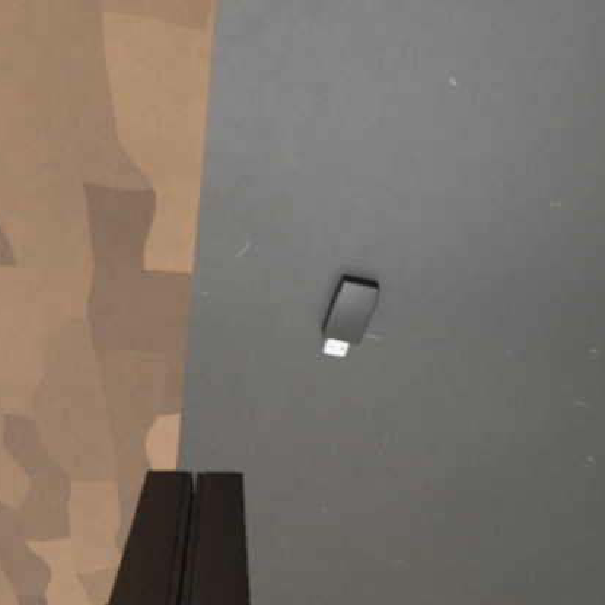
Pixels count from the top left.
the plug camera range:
20.7 centimetres
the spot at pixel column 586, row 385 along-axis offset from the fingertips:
9.2 centimetres
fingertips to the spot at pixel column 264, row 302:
9.3 centimetres
